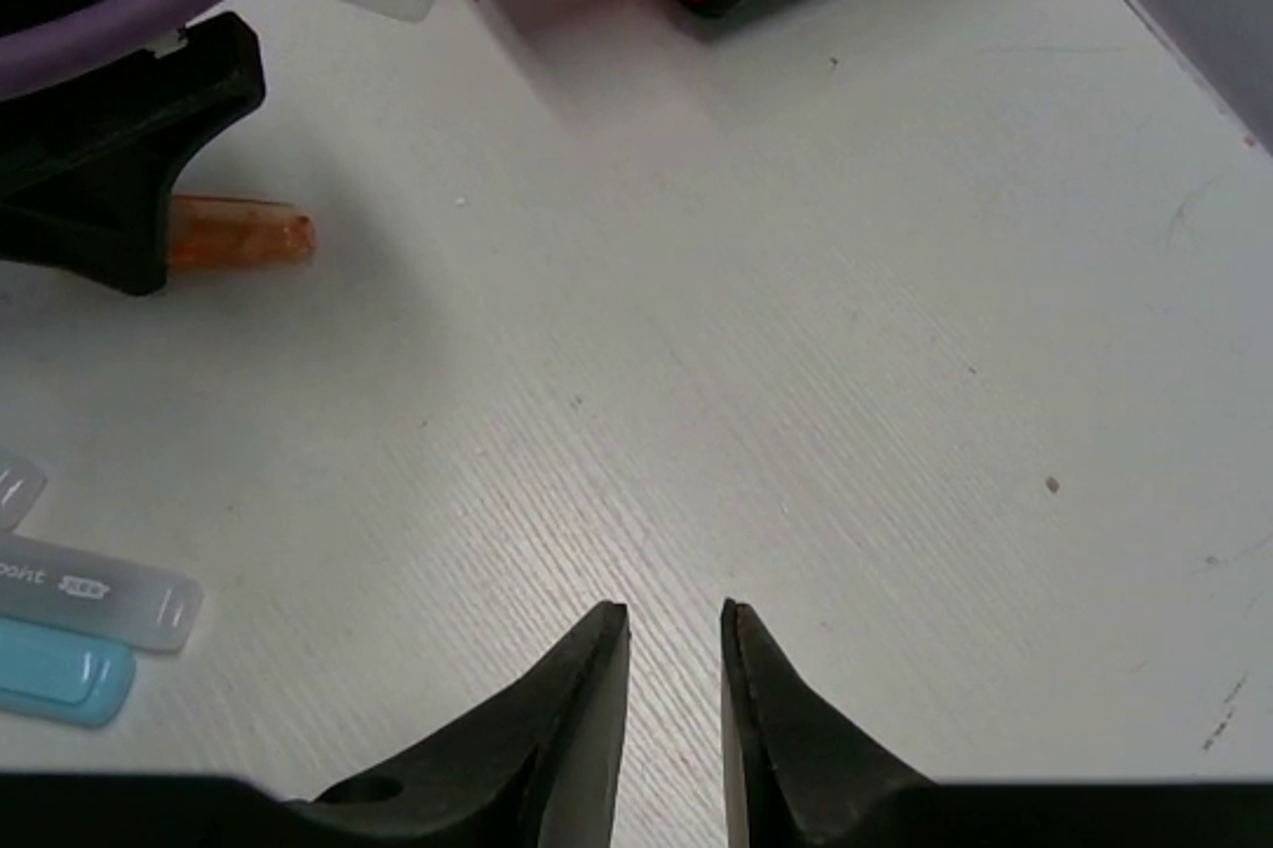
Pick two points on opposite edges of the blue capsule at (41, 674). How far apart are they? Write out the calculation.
Real size ≈ 2.4 cm
Edges: (33, 715), (51, 627)
Size in pixels = sqrt((51 - 33)^2 + (715 - 627)^2) = 90 px
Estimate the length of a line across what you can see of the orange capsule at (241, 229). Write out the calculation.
Real size ≈ 2.3 cm
Edges: (241, 200), (241, 268)
Size in pixels = 268 - 200 = 68 px
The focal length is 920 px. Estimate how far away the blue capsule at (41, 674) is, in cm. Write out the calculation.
Distance = focal length * real size / size in pixels = 920 * 2.4 / 90 = 24.5 cm
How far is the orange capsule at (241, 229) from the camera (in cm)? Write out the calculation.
Distance = focal length * real size / size in pixels = 920 * 2.3 / 68 = 31.1 cm
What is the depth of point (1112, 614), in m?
0.352
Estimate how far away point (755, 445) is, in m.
0.339
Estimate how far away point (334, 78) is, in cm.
34.5
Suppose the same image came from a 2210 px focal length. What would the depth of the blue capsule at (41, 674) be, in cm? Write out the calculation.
Distance = focal length * real size / size in pixels = 2210 * 2.4 / 90 = 58.9 cm
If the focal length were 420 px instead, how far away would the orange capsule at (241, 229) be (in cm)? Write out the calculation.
Distance = focal length * real size / size in pixels = 420 * 2.3 / 68 = 14.2 cm
